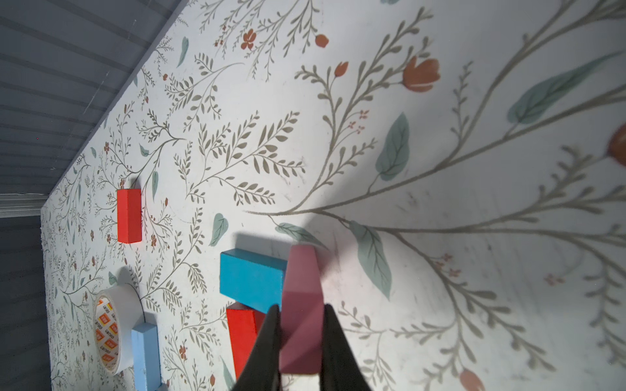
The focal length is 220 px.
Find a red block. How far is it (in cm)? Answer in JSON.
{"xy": [129, 196], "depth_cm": 25.7}
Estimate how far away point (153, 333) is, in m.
0.243
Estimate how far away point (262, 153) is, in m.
0.161
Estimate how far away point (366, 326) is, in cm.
12.0
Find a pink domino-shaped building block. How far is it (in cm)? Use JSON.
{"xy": [303, 296], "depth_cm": 8.2}
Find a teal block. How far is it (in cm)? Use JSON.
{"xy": [251, 272], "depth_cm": 14.6}
